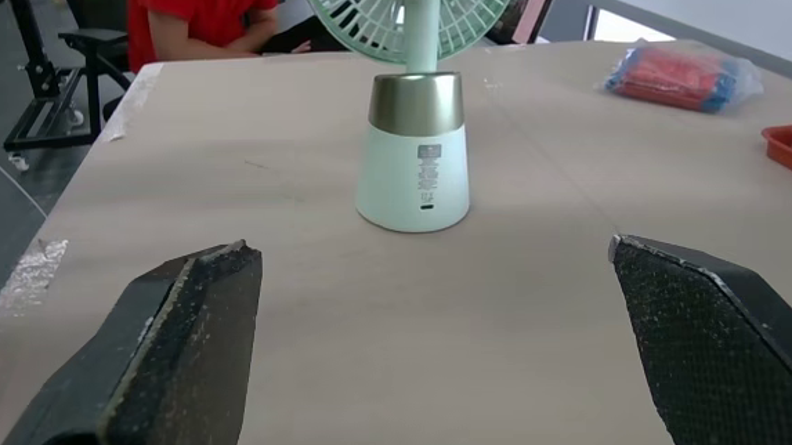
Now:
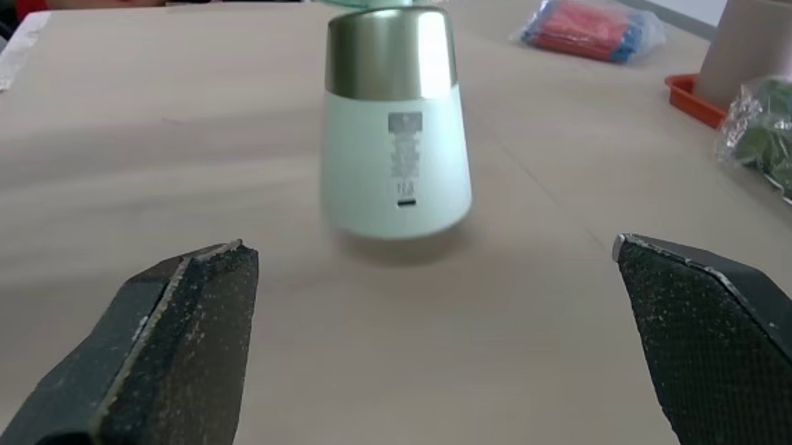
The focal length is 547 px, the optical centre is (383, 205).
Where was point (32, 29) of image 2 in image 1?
[147, 80]
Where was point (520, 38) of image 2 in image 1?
[605, 86]
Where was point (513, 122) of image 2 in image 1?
[598, 174]
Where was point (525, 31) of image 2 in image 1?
[610, 79]
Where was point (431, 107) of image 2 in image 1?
moved
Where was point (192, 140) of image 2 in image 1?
[287, 186]
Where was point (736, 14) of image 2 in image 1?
out of view
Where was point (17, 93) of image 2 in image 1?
[135, 134]
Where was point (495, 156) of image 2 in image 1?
[580, 210]
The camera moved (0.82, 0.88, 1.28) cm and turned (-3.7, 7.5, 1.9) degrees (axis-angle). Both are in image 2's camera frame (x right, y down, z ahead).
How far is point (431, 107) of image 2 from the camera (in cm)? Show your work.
Match in image 1: it moved, so can't triangulate
Estimated depth ≈ 23.9 cm
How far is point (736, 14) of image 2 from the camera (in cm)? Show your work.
Match in image 1: out of view, so can't triangulate
Estimated depth ≈ 42.1 cm
